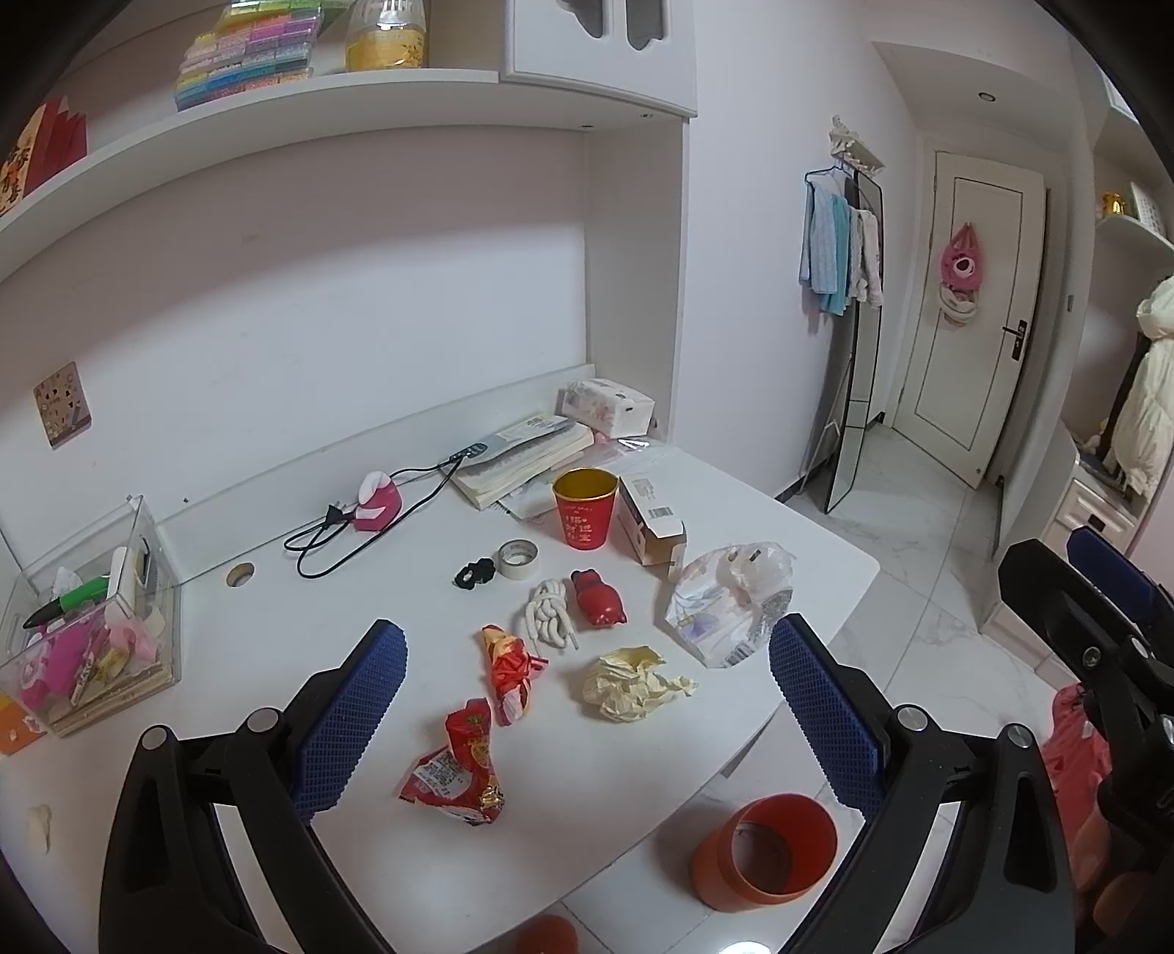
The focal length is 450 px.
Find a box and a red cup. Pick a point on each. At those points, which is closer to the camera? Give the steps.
Box: pixel (650, 521), depth ≈ 48.5 cm
Red cup: pixel (585, 494), depth ≈ 54.1 cm
Compare the depths: 48.5 < 54.1
Closer to the camera: box
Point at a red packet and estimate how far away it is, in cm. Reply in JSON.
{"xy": [454, 780], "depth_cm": 28.5}
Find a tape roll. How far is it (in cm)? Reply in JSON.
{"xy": [519, 555], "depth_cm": 52.3}
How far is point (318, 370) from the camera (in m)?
0.511
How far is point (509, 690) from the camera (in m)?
0.352
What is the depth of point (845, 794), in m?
0.065
